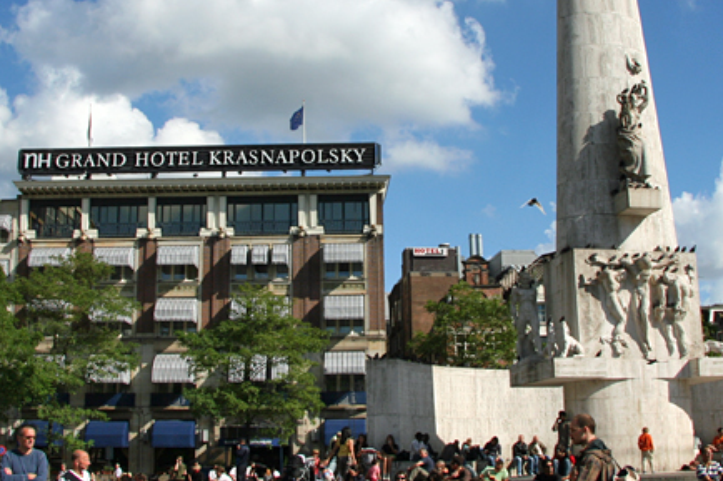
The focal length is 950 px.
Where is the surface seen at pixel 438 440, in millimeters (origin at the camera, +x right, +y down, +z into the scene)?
(2400, 6165, 29476)

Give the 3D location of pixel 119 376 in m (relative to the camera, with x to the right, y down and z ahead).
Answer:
(-11.72, 6.59, 46.28)

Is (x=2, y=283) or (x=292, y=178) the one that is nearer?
(x=2, y=283)

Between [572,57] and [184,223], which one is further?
[184,223]

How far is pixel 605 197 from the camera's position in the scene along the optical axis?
1993 centimetres

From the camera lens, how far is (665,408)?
19.2 m

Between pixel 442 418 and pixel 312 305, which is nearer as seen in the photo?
pixel 442 418

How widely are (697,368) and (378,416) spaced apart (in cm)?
1437

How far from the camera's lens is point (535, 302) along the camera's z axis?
20342 mm

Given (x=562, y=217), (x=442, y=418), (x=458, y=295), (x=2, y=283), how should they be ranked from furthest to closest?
(x=458, y=295) > (x=2, y=283) > (x=442, y=418) > (x=562, y=217)

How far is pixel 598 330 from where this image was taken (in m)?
19.2

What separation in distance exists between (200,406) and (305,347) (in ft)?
19.9

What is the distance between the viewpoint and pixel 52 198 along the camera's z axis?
198 ft

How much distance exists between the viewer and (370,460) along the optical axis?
21.4 m

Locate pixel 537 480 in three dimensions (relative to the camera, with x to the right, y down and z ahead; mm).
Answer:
(3008, 4094, 16306)

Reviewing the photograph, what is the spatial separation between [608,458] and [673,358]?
40.5 ft

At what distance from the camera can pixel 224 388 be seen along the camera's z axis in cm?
4723

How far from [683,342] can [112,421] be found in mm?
41868

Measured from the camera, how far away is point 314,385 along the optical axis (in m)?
49.4

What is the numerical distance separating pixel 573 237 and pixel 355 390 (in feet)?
121

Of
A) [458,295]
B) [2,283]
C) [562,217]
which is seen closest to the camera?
[562,217]

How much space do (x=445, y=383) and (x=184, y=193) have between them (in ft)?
111

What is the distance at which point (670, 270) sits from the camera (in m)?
19.3
